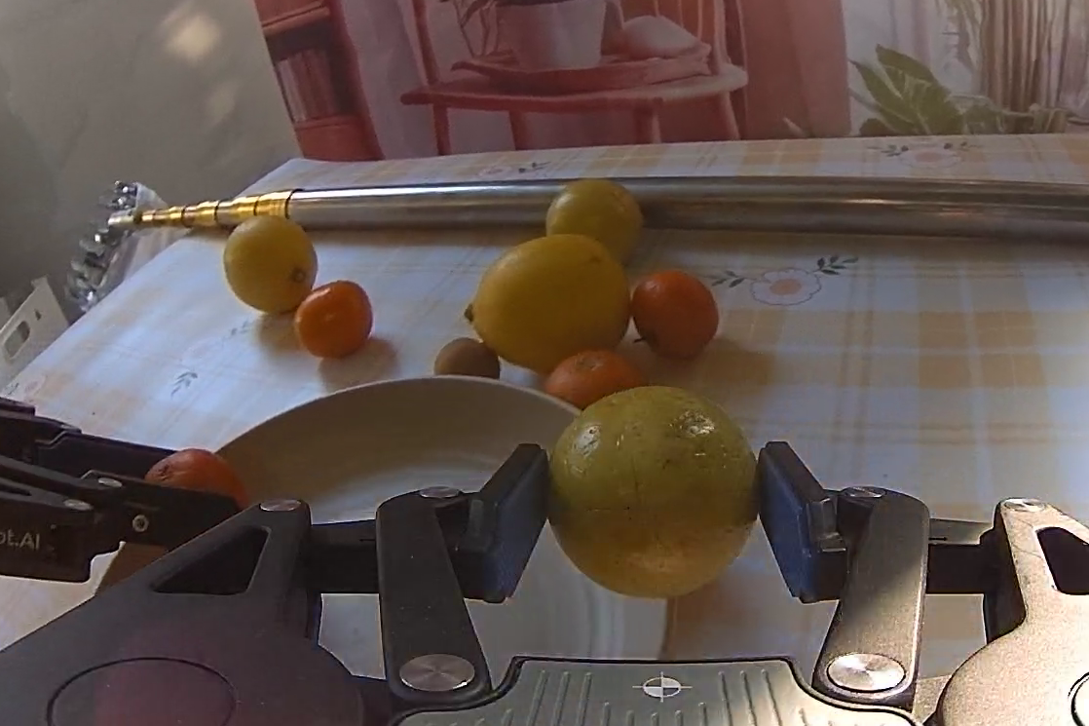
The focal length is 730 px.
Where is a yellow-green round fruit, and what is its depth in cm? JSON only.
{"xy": [651, 471], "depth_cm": 12.6}
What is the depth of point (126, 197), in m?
0.624
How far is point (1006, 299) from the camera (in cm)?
28.6
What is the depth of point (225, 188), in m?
1.247
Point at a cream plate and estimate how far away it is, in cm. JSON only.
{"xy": [348, 449], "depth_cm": 25.3}
